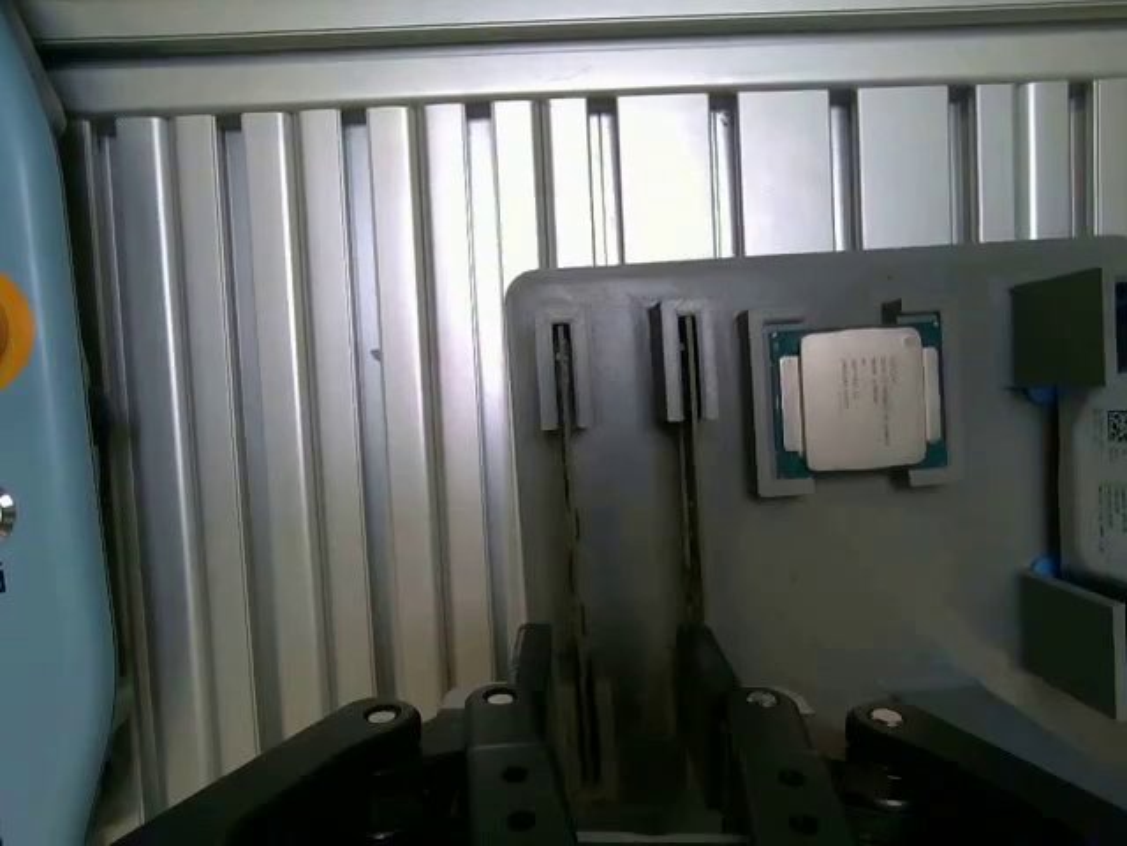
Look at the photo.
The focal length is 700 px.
Measured along the camera's axes, the move that sends the grey parts tray at (858, 589) to where the grey end-block at (1062, 312) is comes to 49mm to the right, 86mm up and 25mm back.
The vertical direction in the picture that takes the grey parts tray at (858, 589) to the square silver-lidded processor is up.
Which way the square silver-lidded processor moves to reach the grey end-block at (1062, 312), left or right in the image: right.
